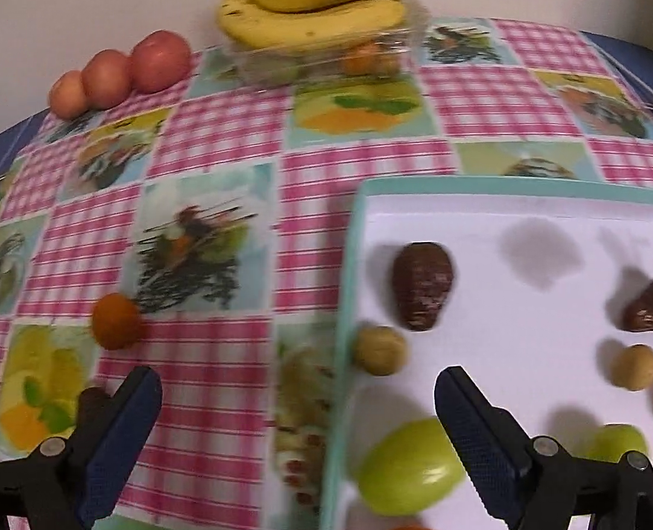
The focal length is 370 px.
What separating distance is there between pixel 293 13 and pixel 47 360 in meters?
0.368

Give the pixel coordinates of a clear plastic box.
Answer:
[328,57]

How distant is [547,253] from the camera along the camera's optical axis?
0.197m

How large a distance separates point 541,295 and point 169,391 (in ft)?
0.728

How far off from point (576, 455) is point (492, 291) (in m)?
0.104

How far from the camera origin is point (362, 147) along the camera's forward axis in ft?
0.839

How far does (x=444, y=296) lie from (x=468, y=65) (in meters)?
0.267

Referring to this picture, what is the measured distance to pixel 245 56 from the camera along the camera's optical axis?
277 millimetres

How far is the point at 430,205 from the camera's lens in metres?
0.217

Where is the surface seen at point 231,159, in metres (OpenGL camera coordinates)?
(-0.073, 0.082, -0.273)

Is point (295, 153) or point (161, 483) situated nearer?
point (161, 483)

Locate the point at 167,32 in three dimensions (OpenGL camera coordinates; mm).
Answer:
(-180, 277, -343)

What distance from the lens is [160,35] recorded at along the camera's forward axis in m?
0.338

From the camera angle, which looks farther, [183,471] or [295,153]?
[295,153]

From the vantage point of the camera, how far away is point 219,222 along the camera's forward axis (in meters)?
0.249

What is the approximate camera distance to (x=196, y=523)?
0.152 m

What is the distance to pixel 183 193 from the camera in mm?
268

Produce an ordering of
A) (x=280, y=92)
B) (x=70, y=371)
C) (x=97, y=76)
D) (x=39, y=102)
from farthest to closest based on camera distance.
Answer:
(x=39, y=102), (x=97, y=76), (x=280, y=92), (x=70, y=371)
